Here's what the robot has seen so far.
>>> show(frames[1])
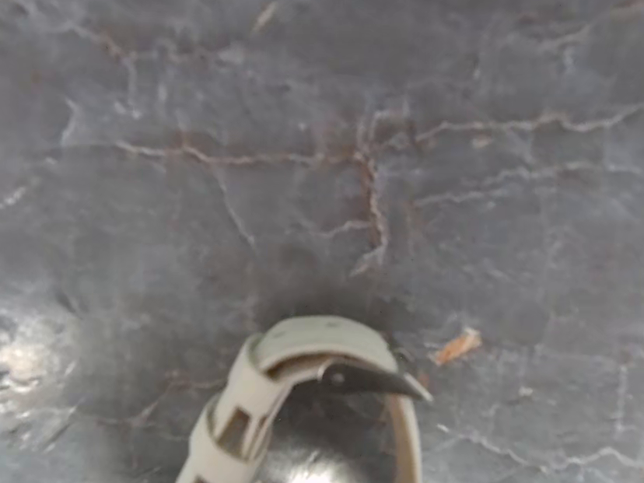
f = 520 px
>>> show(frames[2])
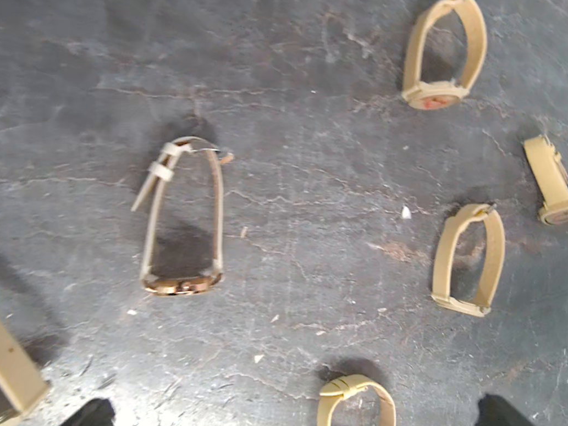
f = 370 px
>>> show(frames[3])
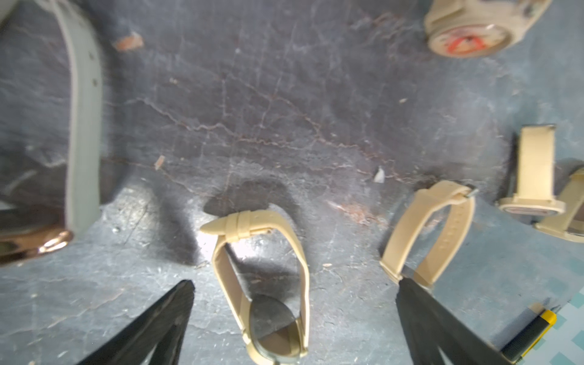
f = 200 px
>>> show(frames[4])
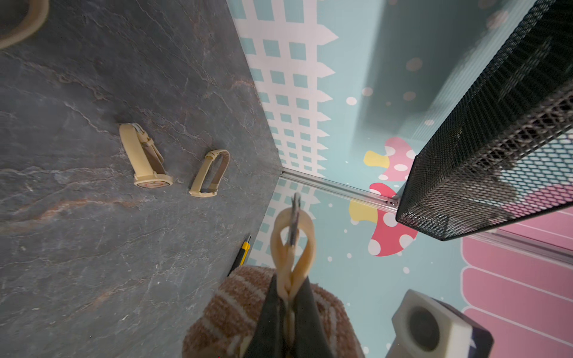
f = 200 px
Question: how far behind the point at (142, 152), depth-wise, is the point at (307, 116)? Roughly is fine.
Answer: 0.30 m.

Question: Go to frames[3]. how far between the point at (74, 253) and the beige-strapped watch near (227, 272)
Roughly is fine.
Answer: 0.06 m.

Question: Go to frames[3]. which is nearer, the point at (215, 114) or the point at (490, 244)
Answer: The point at (215, 114).

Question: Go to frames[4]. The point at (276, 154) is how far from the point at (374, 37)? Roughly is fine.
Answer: 0.40 m.

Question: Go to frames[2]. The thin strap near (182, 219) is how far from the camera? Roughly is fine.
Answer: 0.18 m.

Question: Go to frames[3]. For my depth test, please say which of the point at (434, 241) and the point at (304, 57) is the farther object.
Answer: The point at (434, 241).

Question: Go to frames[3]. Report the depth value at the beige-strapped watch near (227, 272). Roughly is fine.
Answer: 0.10 m.

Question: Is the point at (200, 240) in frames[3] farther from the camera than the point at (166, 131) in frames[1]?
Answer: Yes.

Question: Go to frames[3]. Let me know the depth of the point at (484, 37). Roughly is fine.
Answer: 0.09 m.

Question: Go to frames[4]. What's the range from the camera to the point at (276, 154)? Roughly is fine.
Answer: 0.64 m.

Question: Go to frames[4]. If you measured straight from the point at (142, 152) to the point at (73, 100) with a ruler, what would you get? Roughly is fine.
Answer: 0.06 m.

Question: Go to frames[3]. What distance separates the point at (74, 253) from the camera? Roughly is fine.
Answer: 0.09 m.

